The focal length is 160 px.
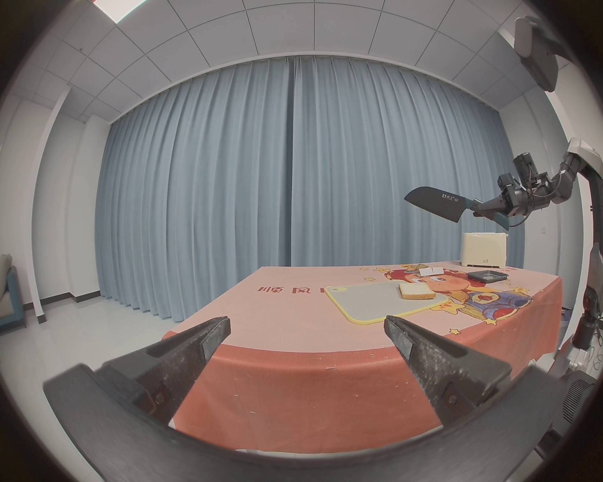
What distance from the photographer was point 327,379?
0.492 feet

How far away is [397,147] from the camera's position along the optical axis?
115.2 centimetres

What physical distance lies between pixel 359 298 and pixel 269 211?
3.287 ft

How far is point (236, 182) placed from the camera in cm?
121.9

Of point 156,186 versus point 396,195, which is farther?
point 156,186

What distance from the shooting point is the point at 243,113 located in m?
1.189

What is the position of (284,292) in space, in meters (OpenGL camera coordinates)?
(-0.043, -0.137, -0.403)

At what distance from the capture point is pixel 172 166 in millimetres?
1269

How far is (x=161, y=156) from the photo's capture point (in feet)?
4.184

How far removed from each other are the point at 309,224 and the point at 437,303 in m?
1.002

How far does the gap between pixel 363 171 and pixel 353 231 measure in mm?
489

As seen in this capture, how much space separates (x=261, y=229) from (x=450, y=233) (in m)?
1.656

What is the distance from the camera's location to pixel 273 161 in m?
1.198

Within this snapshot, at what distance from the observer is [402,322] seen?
0.257 feet

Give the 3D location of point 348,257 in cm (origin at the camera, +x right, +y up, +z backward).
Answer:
(35.7, -13.5, -119.6)

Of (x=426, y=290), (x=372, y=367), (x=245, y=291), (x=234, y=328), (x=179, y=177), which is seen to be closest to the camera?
(x=372, y=367)

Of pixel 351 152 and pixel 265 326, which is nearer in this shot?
pixel 265 326
